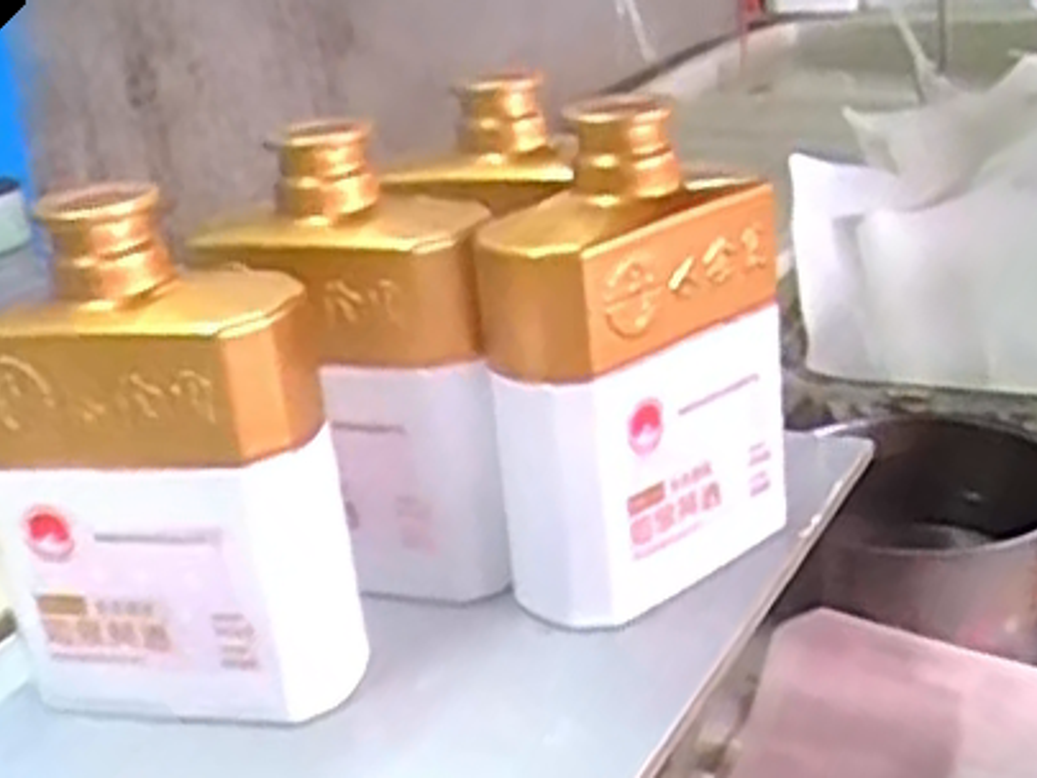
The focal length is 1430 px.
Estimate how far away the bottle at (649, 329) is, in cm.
48.9
